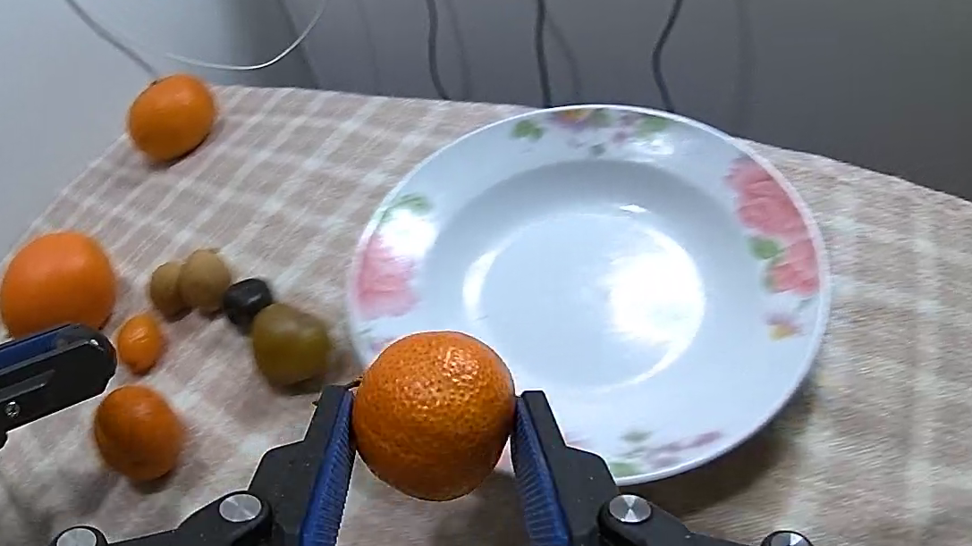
**Question:** Looking at this photo, what's the depth of the white flowered plate located at (794, 273)?
**Answer:** The distance from the camera to the white flowered plate located at (794, 273) is 16.6 cm.

**Question:** Could you estimate how far the mandarin located at (433, 413) is from the camera?
**Answer:** In this image, the depth of the mandarin located at (433, 413) is roughly 10.4 cm.

**Question:** To grasp the mandarin located at (433, 413), what opening width is needed?
**Answer:** The real-world width of the mandarin located at (433, 413) is close to 3.3 cm.

